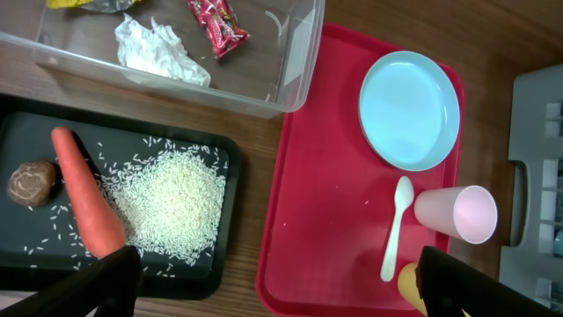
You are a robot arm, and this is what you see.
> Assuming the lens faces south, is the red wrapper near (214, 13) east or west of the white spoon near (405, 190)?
east
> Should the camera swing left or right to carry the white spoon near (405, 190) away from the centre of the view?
left
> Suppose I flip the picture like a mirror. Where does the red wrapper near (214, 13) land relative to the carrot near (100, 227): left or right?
left
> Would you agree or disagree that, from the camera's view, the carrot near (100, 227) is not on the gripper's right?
agree
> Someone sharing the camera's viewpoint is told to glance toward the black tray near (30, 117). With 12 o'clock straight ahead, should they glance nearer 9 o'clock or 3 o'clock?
9 o'clock
